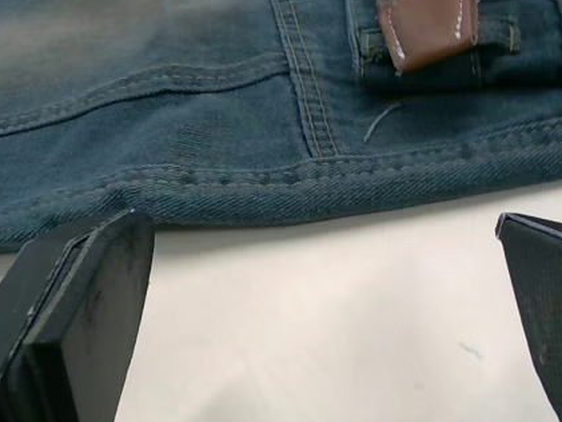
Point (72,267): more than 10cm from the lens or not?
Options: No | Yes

No

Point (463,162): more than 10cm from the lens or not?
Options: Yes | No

Yes

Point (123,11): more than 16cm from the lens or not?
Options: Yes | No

Yes

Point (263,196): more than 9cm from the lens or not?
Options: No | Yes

Yes

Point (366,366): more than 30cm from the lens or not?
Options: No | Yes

No

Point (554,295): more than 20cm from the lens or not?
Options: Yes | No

No

